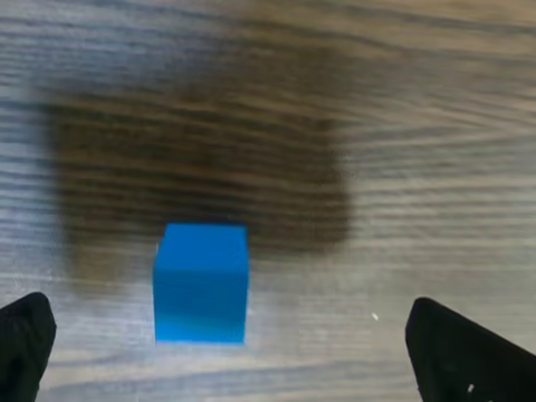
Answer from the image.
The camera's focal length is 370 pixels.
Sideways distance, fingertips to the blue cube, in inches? Left: 0.3 inches.
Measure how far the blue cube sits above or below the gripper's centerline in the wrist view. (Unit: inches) Up: 0.4 inches.
